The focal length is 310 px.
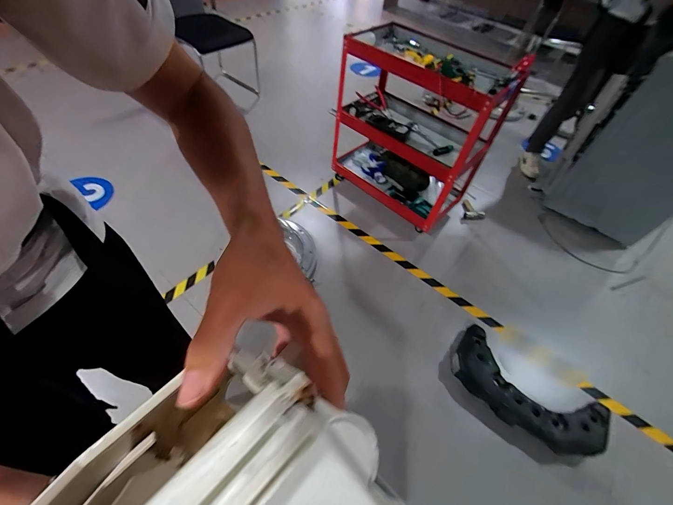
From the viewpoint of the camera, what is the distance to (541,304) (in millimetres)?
1527

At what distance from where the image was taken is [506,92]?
1.001 meters

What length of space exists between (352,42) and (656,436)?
1.763 m

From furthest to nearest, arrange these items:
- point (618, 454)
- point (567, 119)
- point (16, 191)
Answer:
point (567, 119)
point (618, 454)
point (16, 191)

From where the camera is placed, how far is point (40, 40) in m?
0.204

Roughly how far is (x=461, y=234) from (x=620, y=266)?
2.550 ft

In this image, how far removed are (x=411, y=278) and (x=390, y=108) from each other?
0.843 metres

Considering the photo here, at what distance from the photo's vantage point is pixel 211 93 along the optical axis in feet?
0.979

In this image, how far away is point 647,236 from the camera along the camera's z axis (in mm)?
1457

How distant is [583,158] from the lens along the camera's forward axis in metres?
1.484

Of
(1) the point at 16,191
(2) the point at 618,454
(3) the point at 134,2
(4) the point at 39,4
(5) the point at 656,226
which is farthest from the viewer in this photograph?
(5) the point at 656,226

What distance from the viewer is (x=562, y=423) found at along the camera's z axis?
3.307 feet

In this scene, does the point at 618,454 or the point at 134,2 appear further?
the point at 618,454

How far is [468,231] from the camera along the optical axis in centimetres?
159.3

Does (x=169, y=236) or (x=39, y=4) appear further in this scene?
(x=169, y=236)

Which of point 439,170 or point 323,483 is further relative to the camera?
point 439,170

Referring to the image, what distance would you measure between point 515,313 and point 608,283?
0.405 metres

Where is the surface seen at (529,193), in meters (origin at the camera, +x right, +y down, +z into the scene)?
(1.052, -0.323, 1.688)

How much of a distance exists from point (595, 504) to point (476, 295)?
880 millimetres

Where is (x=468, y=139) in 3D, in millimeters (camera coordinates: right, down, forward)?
(517, -442, 1208)

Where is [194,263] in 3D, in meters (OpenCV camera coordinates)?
(-0.672, 0.051, 1.472)

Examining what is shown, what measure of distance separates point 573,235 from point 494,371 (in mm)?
952

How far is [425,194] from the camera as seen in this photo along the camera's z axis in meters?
1.671
